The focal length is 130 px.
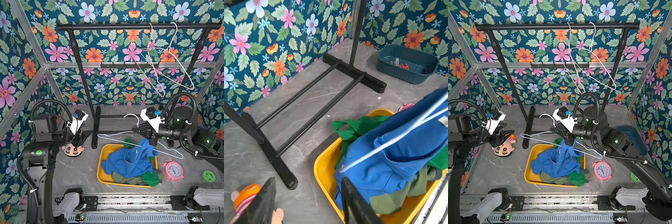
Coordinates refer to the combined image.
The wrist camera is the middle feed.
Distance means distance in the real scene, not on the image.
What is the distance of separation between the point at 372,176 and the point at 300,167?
0.241 metres

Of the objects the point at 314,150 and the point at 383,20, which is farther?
the point at 383,20

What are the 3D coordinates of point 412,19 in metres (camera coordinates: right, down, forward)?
(0.381, -0.451, 0.746)

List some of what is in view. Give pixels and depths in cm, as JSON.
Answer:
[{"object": "teal basket", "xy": [408, 75], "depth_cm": 68.0}]

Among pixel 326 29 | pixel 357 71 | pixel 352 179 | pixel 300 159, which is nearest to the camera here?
pixel 352 179

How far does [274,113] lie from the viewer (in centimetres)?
53.4

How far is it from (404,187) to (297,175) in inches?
12.51

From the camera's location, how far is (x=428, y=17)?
0.709 metres

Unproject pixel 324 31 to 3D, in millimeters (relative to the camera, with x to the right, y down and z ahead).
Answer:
(-74, -445, 740)

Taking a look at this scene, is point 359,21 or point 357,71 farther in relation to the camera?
point 357,71

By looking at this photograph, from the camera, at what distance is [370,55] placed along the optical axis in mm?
832

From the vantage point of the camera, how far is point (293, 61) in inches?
26.13

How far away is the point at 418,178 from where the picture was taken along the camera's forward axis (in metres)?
0.385

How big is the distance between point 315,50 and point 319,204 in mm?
729

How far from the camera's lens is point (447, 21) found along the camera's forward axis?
27.01 inches

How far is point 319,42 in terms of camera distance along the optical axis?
0.757 meters

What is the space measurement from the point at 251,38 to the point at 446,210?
841 mm

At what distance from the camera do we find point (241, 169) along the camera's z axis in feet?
1.338
